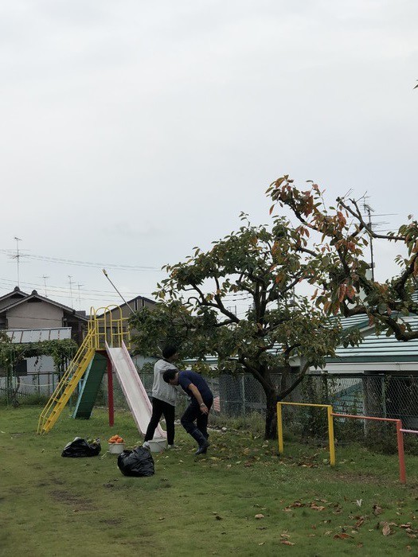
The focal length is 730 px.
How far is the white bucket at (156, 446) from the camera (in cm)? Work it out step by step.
Edge pixels: (148, 445), (166, 445)
Real size ≈ 35.4 cm
Size in the image = 166 − 148 = 18 px
Distance = focal length × real size / size in the image = 730 × 35.4 / 18 = 1435.7 cm
